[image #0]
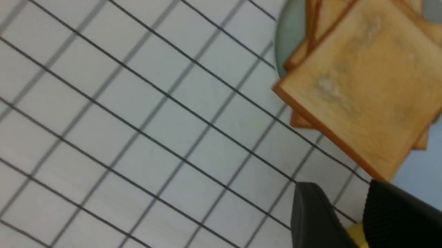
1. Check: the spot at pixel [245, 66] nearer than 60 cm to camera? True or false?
True.
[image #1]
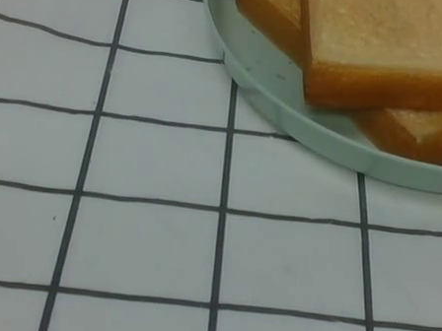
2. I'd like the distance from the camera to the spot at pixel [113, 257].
Around 28.4 cm.
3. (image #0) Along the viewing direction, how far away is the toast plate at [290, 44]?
Around 31.1 cm.
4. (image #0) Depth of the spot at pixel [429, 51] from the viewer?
Around 28.0 cm.
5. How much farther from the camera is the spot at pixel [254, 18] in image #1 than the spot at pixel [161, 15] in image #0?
8.7 cm.
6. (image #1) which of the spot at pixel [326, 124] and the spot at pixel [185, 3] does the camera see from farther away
The spot at pixel [185, 3].
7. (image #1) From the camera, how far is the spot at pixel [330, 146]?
Around 31.8 cm.
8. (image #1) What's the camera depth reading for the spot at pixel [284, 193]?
Around 31.4 cm.
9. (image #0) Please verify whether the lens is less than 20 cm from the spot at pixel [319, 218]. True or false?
True.
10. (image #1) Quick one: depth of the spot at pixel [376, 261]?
Around 29.6 cm.
